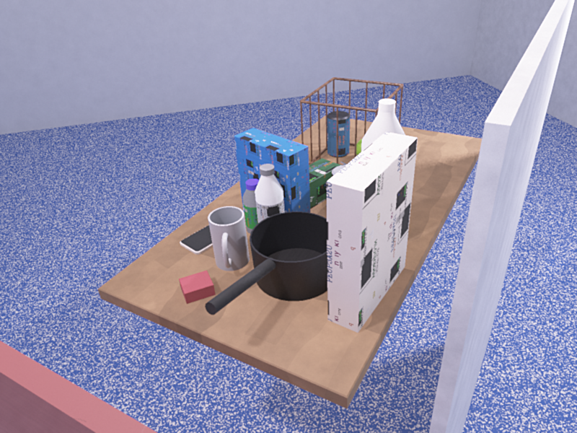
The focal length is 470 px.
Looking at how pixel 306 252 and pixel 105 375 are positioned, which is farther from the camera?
pixel 105 375

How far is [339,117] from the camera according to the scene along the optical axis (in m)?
1.332

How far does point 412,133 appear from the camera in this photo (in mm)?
1514

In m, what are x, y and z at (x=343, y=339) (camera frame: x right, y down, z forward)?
(0.094, 0.209, 0.805)

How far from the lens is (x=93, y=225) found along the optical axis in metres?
2.638

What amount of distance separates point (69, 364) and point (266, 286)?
1284 millimetres

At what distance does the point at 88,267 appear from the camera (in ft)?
7.603

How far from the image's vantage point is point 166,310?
887 mm

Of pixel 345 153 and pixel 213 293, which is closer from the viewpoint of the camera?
pixel 213 293

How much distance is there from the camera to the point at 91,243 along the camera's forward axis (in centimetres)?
248.9

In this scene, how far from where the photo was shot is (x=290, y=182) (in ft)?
3.244

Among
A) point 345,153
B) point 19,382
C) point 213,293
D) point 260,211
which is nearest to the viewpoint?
point 19,382

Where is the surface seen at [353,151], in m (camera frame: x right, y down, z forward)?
(0.194, -0.194, 1.424)

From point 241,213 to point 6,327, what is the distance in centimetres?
157.4

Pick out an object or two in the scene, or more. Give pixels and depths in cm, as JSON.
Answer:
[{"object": "mug", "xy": [228, 238], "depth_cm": 93.2}, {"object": "block", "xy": [197, 286], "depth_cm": 89.9}, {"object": "pot", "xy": [283, 245], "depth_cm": 101.5}, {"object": "can", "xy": [342, 133], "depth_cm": 135.4}]

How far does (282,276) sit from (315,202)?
34.8 centimetres

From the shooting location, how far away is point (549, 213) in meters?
2.495

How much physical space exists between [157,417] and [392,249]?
1.153 m
